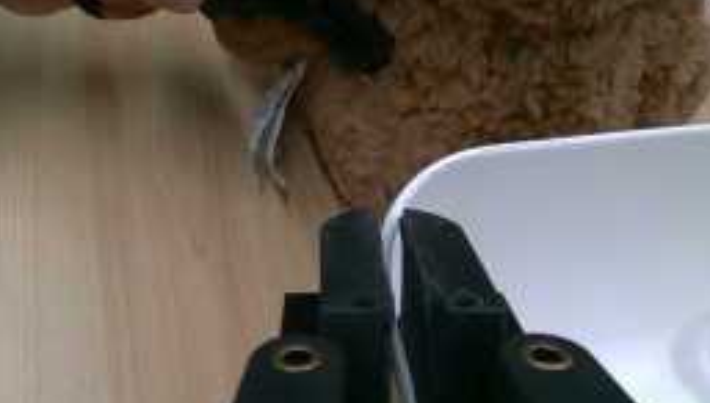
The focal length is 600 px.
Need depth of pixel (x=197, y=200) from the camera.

27.8 centimeters

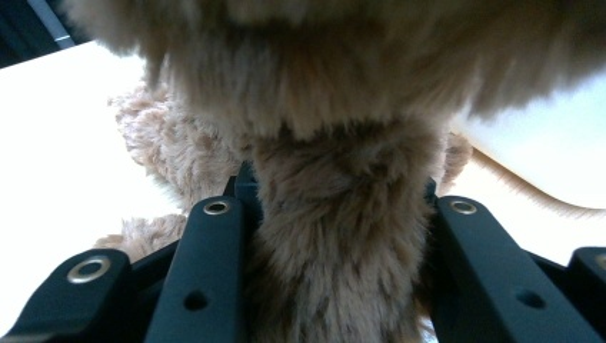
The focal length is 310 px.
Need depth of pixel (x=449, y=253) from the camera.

6.7 centimeters

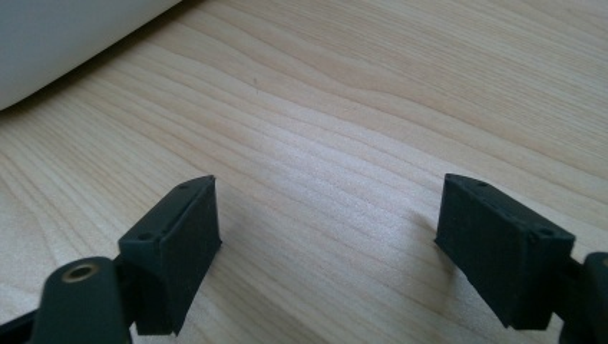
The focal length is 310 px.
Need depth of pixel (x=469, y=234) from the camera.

7.8 centimeters

